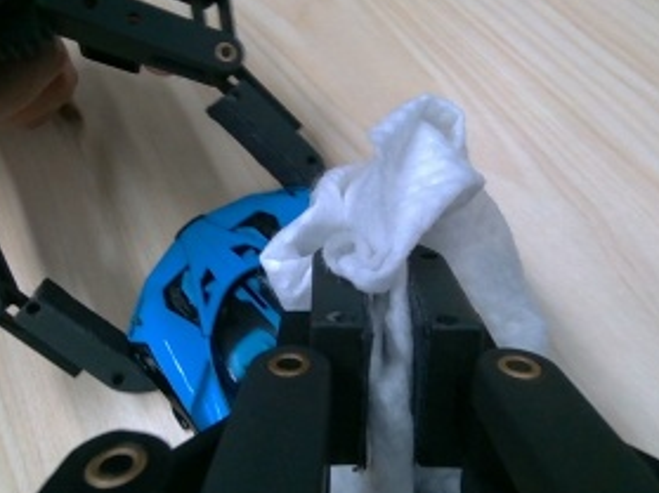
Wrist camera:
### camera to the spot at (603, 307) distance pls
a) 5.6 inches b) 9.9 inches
a

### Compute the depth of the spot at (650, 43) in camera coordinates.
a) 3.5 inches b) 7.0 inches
b

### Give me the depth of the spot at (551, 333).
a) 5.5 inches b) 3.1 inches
a

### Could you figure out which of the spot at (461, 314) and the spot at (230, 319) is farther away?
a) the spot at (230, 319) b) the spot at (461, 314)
a

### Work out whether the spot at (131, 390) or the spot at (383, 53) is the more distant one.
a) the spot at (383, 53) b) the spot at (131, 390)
a

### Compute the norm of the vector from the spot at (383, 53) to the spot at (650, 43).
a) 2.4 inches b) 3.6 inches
b

